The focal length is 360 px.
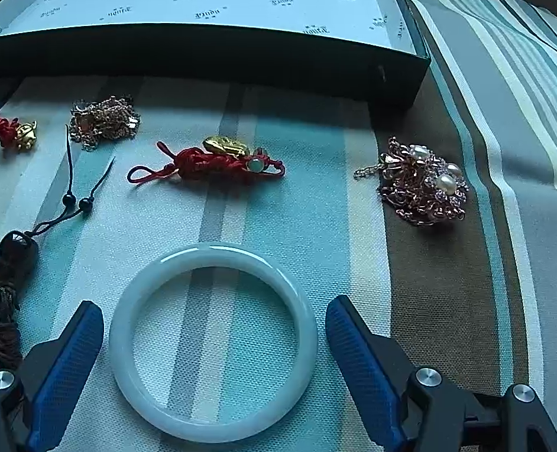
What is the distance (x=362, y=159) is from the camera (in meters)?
0.16

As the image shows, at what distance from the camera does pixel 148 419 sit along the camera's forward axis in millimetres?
96

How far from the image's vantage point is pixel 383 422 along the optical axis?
0.07m

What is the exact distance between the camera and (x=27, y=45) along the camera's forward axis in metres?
0.16

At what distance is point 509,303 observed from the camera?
0.429 ft

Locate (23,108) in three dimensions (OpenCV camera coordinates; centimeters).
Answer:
(-14.6, -6.9, 16.4)

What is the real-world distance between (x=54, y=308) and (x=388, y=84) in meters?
0.18

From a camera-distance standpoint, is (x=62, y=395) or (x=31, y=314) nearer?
(x=62, y=395)

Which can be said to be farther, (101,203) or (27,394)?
(101,203)

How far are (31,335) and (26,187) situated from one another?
74 mm

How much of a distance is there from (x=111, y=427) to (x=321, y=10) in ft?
0.91

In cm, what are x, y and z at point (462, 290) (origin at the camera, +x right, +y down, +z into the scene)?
(7.6, 2.6, 13.3)

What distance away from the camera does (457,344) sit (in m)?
0.12

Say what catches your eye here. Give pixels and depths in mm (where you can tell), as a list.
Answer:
- dark pendant cord [10, 290]
- open dark green box [187, 48]: 162 mm
- pale jade bangle [214, 343]

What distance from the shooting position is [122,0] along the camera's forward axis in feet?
0.76

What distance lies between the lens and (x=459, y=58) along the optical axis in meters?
0.22

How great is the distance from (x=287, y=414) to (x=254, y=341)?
0.03 meters

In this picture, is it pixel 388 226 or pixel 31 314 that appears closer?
pixel 31 314
